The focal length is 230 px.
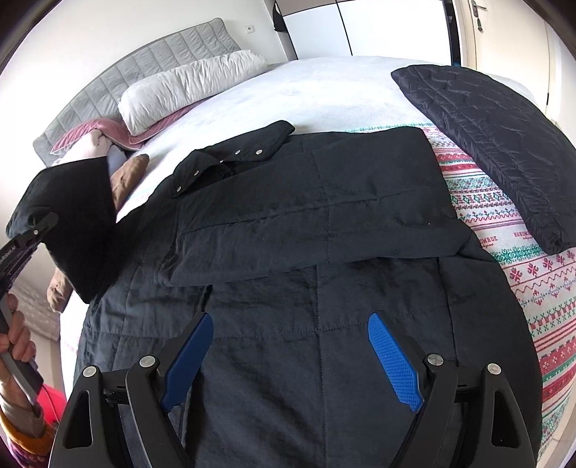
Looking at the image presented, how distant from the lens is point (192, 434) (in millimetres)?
131

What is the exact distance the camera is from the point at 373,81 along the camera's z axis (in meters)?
0.565

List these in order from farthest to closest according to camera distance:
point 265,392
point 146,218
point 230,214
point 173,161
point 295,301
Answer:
point 173,161
point 146,218
point 230,214
point 295,301
point 265,392

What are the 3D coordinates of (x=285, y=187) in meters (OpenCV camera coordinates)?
(-0.004, -0.056, 0.270)

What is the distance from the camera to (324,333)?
0.164 m

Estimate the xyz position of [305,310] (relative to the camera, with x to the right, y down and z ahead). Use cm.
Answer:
(1.5, 6.3, 18.1)

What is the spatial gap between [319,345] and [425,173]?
0.638 ft

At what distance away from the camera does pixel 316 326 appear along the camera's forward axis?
6.69 inches

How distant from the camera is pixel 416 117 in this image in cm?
36.7

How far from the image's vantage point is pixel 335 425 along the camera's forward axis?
116 millimetres

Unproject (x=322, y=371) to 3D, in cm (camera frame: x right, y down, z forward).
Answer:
(2.5, 10.2, 14.6)

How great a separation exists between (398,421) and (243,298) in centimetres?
17.3

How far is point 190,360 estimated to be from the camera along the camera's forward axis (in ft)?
0.237

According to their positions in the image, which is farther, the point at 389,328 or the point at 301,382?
the point at 301,382

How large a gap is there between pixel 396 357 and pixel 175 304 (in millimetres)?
237

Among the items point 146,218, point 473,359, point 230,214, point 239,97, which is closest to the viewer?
point 473,359

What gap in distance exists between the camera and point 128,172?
1.964 ft

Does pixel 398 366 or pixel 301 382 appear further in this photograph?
pixel 301 382

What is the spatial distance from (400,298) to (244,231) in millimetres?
165

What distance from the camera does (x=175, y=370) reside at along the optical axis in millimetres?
61

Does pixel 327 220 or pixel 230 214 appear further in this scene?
pixel 230 214

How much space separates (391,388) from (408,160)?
0.220 meters

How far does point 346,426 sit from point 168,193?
0.442 m
